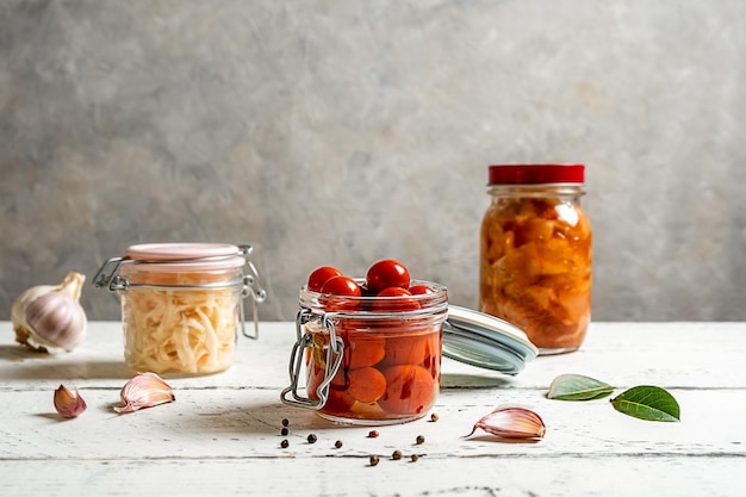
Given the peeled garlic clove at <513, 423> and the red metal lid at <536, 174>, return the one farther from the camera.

red metal lid

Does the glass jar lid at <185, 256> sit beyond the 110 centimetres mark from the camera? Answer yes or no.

No

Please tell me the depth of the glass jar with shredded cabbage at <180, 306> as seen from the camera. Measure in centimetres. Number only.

82.0

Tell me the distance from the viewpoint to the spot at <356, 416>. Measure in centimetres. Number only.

72.7

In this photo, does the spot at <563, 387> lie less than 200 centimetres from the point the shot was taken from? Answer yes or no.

Yes

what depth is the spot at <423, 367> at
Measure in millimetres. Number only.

731

